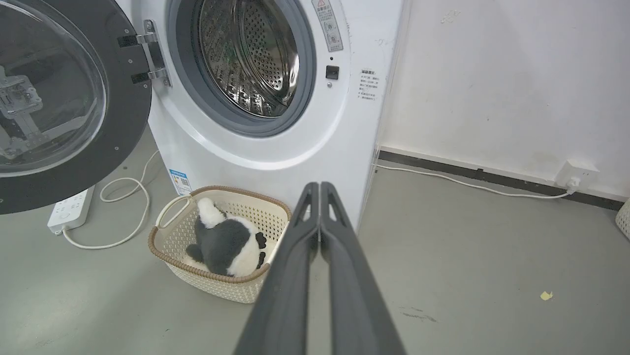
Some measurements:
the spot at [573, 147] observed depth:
0.773 m
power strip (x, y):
[72, 210]
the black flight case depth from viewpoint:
not found
